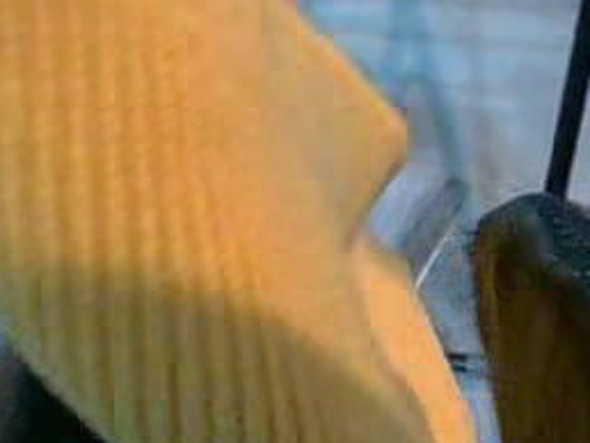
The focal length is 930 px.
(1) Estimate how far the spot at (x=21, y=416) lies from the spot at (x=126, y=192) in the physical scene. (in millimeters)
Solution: 20 millimeters.
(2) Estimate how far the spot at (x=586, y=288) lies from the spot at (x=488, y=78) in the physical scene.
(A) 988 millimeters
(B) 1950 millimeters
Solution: A
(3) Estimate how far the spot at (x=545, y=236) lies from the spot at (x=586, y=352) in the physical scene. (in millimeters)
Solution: 15 millimeters.
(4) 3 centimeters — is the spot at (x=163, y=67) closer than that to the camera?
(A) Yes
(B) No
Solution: B
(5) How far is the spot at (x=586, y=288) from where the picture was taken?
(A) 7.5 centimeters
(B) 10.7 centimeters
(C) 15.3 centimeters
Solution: A
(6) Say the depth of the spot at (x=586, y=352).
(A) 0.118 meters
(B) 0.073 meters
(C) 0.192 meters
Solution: B
